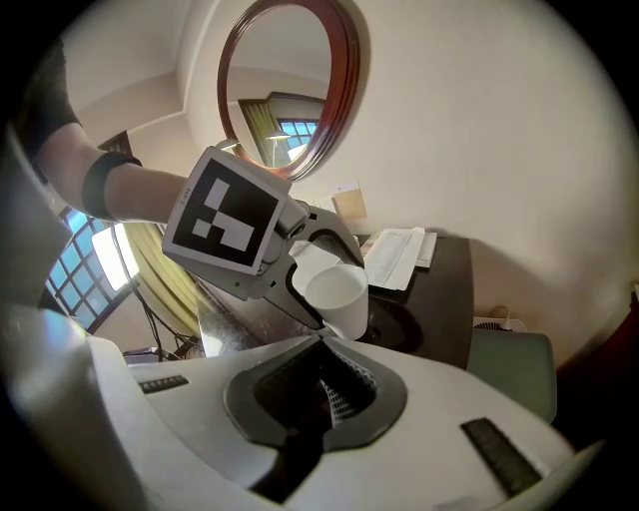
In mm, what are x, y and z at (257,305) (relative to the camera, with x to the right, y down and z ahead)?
(-173, 126, 368)

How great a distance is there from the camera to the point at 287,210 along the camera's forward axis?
10.9 cm

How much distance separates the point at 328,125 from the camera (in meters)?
0.321

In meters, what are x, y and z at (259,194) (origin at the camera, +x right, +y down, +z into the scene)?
(-0.041, -0.041, 0.088)

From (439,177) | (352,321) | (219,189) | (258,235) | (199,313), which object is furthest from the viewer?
(199,313)

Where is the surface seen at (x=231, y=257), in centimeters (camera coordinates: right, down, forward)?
(-5.6, 0.0, 8.4)

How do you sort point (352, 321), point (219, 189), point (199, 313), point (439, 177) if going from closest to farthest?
point (219, 189)
point (352, 321)
point (439, 177)
point (199, 313)

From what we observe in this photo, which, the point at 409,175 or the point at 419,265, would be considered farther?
the point at 409,175

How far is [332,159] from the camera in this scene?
0.404 metres

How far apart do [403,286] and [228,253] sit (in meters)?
0.252

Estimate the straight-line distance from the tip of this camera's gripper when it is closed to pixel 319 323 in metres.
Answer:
0.073

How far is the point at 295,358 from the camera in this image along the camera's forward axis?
3.09 inches

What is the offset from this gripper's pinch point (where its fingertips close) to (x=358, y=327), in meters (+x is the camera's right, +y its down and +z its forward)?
(0.054, 0.036, 0.073)

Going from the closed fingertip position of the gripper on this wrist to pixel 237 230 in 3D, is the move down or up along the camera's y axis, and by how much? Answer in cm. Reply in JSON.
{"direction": "up", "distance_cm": 7.0}

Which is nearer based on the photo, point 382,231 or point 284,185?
point 284,185

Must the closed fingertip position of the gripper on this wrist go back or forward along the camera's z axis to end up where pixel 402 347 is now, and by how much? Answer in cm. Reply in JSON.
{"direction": "forward", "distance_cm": 6.6}

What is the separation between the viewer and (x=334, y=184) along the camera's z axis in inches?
17.91

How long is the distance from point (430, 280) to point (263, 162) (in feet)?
2.466

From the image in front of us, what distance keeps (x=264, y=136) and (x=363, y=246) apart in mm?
600

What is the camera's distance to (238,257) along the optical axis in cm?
8.7

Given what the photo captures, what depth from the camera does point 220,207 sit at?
0.073 meters

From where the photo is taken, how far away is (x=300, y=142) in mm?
418

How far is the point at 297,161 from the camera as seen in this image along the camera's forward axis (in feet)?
1.525

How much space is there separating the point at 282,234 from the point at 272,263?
0.103 feet

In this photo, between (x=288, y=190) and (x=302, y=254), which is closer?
(x=288, y=190)
